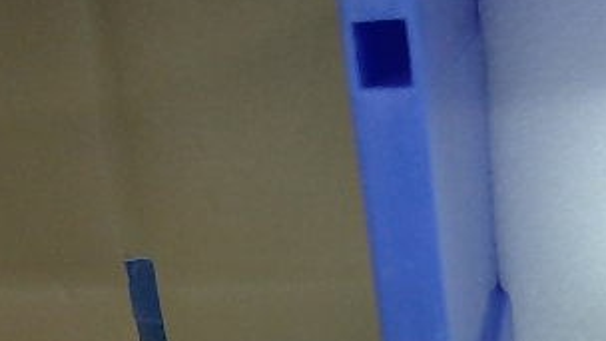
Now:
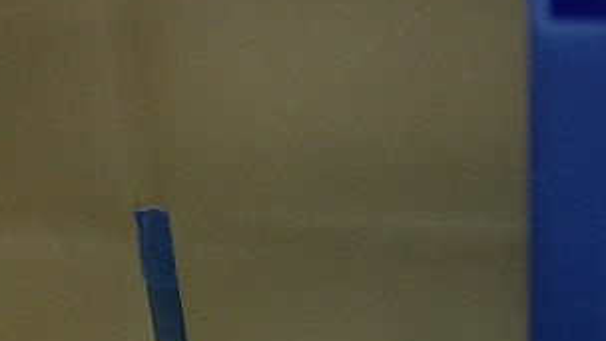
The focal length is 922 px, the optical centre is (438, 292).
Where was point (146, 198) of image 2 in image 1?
[134, 250]
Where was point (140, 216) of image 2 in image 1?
[129, 265]
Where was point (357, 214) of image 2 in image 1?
[301, 253]
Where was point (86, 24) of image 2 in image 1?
[83, 118]
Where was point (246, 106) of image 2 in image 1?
[209, 173]
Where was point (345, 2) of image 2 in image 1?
[281, 90]
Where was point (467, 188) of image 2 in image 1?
hidden
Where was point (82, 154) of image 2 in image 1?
[82, 219]
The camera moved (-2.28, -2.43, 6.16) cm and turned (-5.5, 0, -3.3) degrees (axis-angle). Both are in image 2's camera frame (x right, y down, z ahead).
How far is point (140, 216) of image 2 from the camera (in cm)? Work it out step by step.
Match in image 1: (129, 265)
Lens distortion: small
Corrected for the turn = (129, 265) rotated by (5.5, 0, 3.3) degrees = (131, 158)
Shift in y = 158 − 216 = -58 px
Pixels from centre = 158 − 292 = -134 px
Depth = (focal length × move down − pixels from centre × move ahead) ÷ shift = (922 × (-2.43) − (-134) × 6.16) ÷ (-58) = (-2240.46 − (-825.44)) ÷ (-58) = -1415.02 ÷ (-58) = 24.4 cm
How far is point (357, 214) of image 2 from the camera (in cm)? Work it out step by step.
Match in image 1: (301, 253)
Lens distortion: small
Corrected for the turn = (301, 253) rotated by (5.5, 0, 3.3) degrees = (305, 156)
Shift in y = 156 − 214 = -58 px
Pixels from centre = 156 − 292 = -136 px
Depth = (focal length × move down − pixels from centre × move ahead) ÷ shift = (922 × (-2.43) − (-136) × 6.16) ÷ (-58) = (-2240.46 − (-837.76)) ÷ (-58) = -1402.7 ÷ (-58) = 24.2 cm
